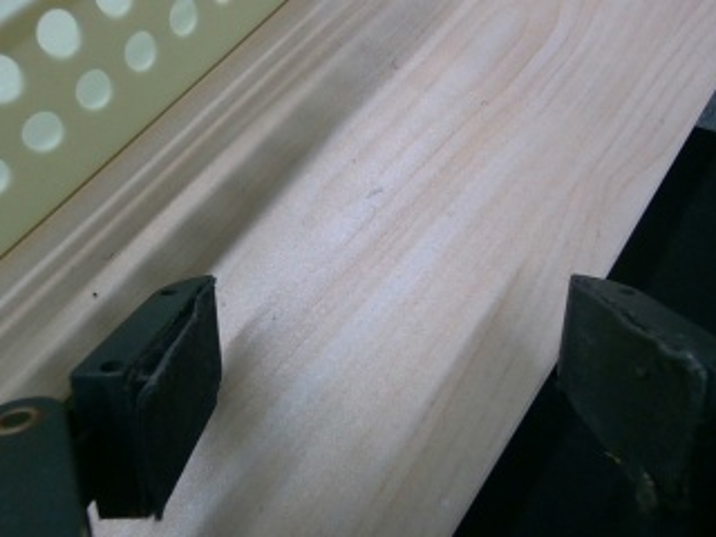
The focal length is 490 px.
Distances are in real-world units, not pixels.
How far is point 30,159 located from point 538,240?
0.12 meters

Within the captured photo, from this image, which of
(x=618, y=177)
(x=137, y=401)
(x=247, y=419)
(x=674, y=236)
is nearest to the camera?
(x=137, y=401)

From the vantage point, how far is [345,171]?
131 millimetres

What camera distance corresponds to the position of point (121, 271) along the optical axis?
0.12m

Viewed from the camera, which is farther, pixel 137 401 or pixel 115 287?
pixel 115 287

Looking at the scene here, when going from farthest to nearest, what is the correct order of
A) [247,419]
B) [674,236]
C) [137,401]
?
[674,236]
[247,419]
[137,401]

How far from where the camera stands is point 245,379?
10.9 cm

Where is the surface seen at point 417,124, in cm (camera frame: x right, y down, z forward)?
(1.7, -4.1, 13.7)

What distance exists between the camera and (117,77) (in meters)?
0.11

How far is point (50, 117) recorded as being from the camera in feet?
0.34

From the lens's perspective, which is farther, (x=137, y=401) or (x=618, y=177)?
(x=618, y=177)

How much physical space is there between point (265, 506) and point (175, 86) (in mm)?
109

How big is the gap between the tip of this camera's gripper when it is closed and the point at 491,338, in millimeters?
24

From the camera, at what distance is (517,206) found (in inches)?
5.00

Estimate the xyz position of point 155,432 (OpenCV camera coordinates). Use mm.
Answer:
(-27, 22, 64)

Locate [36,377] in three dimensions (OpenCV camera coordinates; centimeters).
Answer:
(-7.2, 2.4, 10.8)

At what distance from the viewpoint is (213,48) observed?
0.446 feet

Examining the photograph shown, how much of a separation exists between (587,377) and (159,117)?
0.411ft

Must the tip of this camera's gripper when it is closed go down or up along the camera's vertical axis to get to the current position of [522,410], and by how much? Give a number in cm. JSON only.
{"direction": "down", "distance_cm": 2.4}

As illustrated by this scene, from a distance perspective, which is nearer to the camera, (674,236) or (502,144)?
(502,144)

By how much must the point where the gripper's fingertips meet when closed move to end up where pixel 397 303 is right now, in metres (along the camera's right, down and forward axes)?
(0.001, 0.001, 0.002)

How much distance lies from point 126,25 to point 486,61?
0.325ft

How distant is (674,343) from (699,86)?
0.383 feet

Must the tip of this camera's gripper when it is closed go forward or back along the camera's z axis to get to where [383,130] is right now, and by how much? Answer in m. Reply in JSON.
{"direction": "forward", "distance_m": 0.022}

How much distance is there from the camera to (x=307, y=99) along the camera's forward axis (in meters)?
0.14

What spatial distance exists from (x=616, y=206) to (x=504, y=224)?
3.1 cm

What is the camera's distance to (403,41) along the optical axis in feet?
0.49
